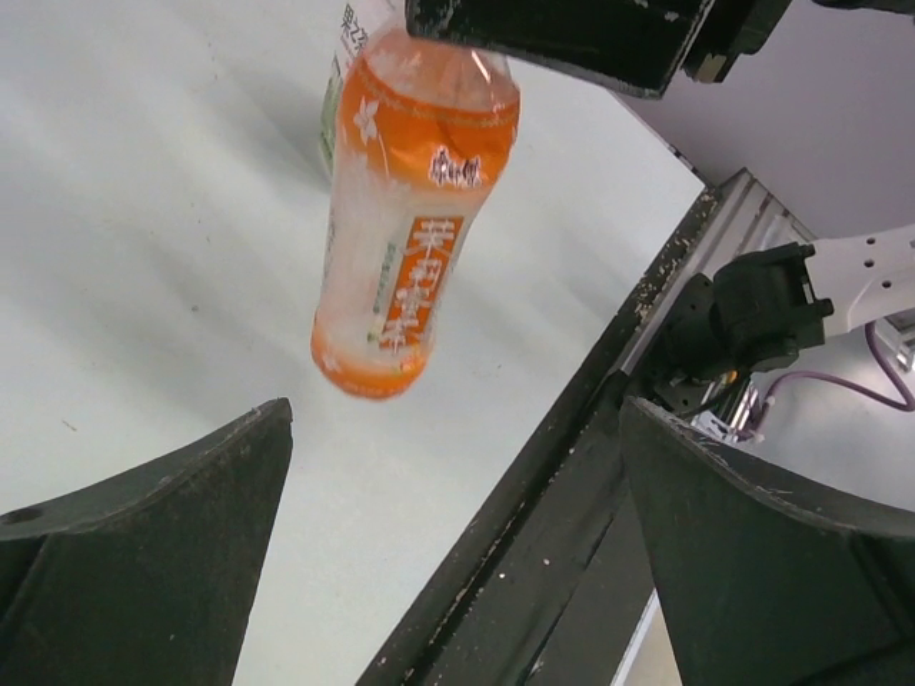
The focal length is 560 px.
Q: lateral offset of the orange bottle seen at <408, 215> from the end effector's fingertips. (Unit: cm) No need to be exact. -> Taken left-right from the claw, the orange bottle seen at <408, 215> is located 2 cm to the left.
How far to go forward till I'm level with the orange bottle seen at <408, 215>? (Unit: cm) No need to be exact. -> The fingertips would draw level with the orange bottle seen at <408, 215> after a forward move of 8 cm.
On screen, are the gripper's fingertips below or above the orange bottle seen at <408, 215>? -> The gripper's fingertips appear below the orange bottle seen at <408, 215> in the picture.
